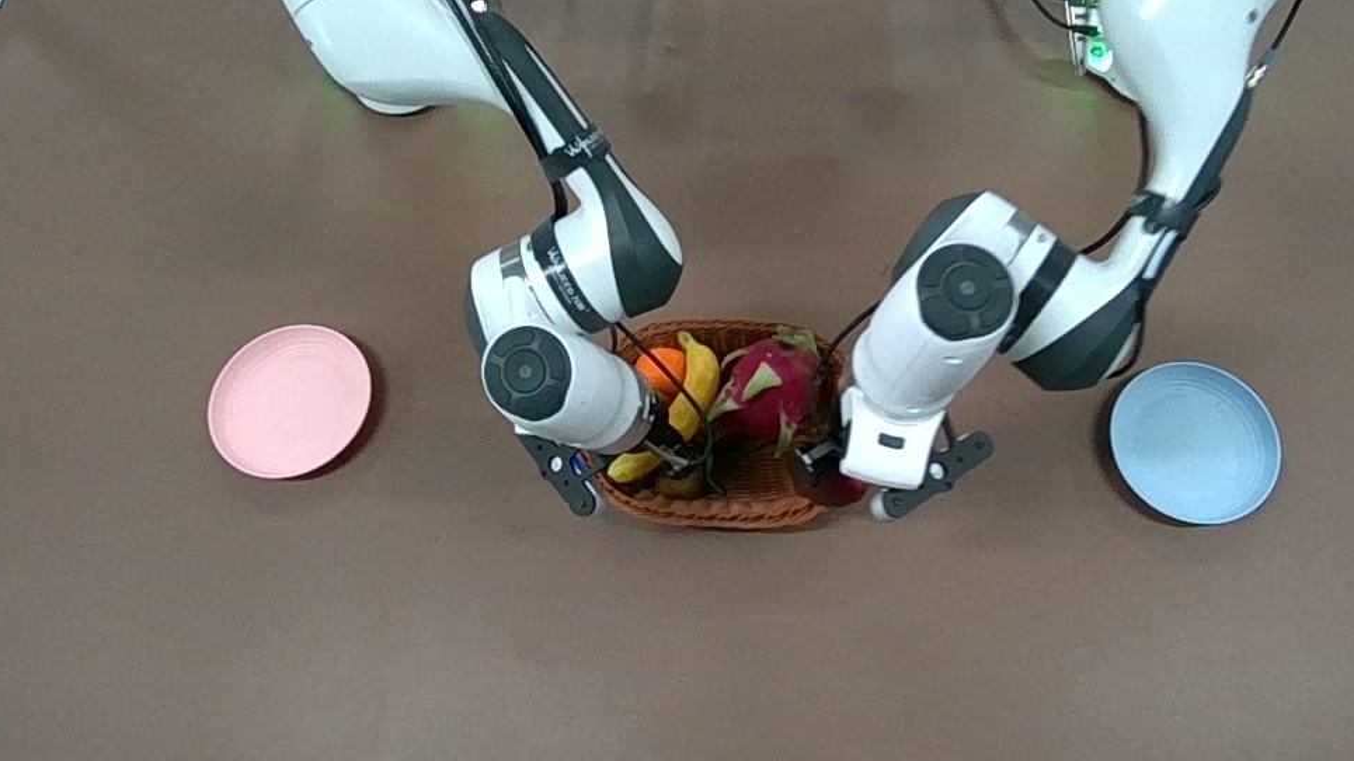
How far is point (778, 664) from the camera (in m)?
1.027
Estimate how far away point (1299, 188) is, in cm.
123.2
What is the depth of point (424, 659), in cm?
103.6
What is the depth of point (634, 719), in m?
1.011
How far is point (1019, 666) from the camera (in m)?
1.022
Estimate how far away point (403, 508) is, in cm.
109.8
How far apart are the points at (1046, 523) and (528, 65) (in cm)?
74.9
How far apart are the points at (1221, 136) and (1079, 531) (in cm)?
54.9
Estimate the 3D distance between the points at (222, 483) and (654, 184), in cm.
64.9
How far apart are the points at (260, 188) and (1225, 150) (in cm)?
118.6
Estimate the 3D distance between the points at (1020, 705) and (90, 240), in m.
1.317
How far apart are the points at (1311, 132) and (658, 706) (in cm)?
113.5
